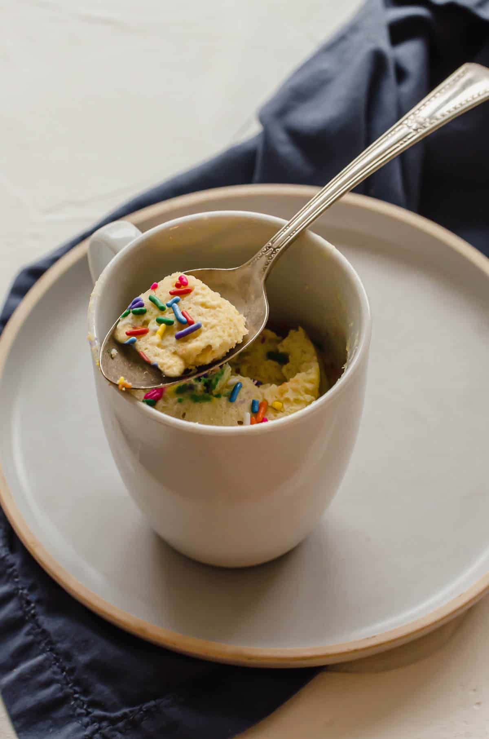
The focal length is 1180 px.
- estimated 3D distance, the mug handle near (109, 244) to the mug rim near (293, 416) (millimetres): 101
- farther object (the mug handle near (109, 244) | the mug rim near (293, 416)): mug handle
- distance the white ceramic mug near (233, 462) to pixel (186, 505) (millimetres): 28
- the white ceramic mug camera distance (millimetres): 344
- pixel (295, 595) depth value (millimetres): 391
